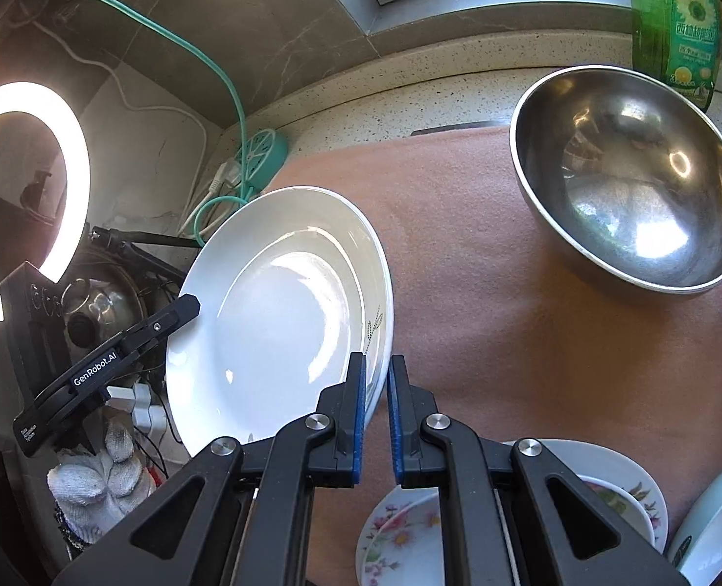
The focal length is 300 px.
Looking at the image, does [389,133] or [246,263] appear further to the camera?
[389,133]

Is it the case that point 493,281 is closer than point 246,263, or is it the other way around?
point 493,281

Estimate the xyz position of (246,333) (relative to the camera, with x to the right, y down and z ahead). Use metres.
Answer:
(-0.076, 0.027, 0.190)

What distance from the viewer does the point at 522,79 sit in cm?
23.7

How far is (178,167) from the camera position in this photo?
428 millimetres

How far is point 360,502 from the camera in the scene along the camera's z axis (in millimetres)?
184

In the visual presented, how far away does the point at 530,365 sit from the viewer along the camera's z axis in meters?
0.152

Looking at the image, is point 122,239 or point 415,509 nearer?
point 415,509

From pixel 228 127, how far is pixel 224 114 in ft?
0.132

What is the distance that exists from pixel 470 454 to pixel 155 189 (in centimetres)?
54.7

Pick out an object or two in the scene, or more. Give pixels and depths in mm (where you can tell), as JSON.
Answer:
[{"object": "mat", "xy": [493, 319], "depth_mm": 171}, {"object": "plates", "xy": [405, 544]}]

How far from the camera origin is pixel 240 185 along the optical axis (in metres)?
0.398

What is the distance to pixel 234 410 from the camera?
0.568 feet

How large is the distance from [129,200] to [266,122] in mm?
267

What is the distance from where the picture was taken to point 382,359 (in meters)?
0.116

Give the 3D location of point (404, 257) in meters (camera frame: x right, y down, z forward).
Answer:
(0.032, -0.026, 0.217)

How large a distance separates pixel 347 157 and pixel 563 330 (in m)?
0.247

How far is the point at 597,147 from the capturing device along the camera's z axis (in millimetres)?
120
